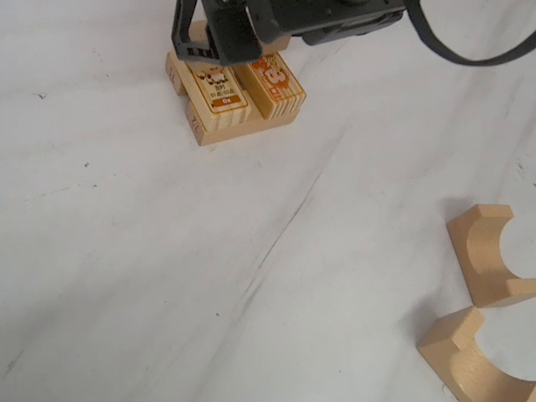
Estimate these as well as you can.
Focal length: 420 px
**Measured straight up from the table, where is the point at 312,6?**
0.116 m

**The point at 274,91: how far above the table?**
0.030 m

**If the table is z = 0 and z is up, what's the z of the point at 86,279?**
0.000 m

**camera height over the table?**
0.226 m

